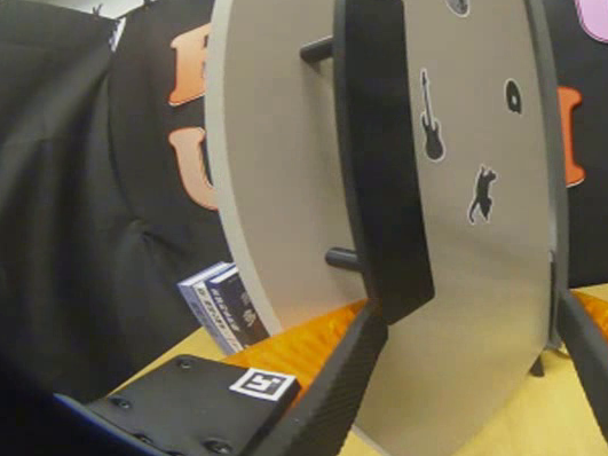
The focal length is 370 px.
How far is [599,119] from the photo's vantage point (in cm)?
67.9

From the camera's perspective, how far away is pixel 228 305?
0.688 meters

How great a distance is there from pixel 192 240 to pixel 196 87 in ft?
1.721

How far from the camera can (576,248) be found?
31.70 inches

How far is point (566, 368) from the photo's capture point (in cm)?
49.8

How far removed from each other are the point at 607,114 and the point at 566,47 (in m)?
0.235

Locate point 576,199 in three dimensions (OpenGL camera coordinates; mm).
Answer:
(684, 67, -768)

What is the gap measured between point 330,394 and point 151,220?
128.3cm

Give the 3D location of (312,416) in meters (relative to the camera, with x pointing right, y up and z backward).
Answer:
(-0.004, -0.056, -0.089)

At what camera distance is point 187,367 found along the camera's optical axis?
0.105 metres

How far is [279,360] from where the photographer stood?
120 mm

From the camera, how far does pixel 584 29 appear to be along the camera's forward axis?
62.5 centimetres

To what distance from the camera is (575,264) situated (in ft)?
2.691

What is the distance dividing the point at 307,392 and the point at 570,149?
0.954 metres

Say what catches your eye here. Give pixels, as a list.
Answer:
- wooden table (524,447)
- dark handle (378,138)
